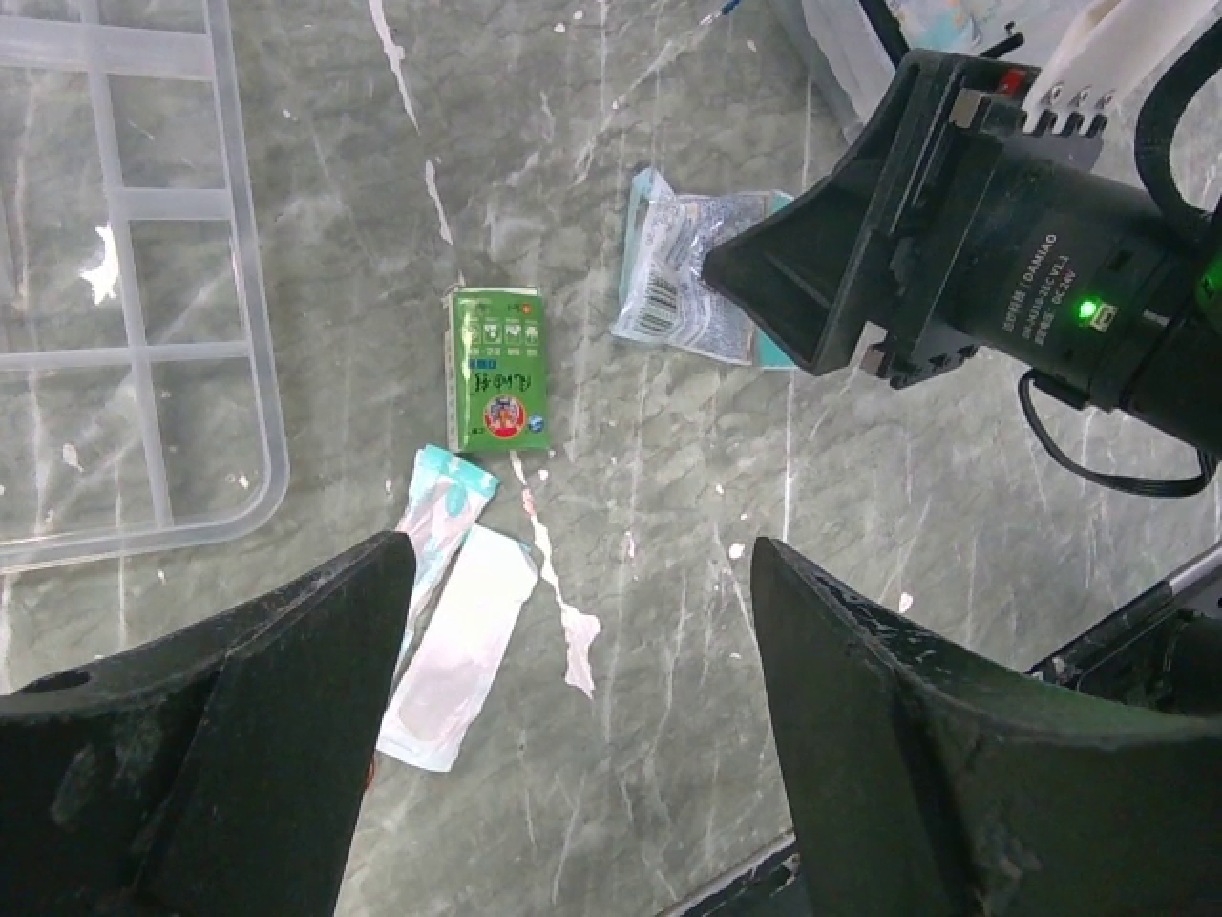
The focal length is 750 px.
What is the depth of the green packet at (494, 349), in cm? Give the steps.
Physical size: about 5.6 cm
Opposite edges: (492, 289), (499, 450)
Apparent size = sqrt((499 - 492)^2 + (450 - 289)^2) = 161 px
Depth = focal length * physical size / apparent size = 750 * 5.6 / 161 = 26.1 cm
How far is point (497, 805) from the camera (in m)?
0.285
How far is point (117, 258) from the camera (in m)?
0.231
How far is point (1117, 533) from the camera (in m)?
0.449
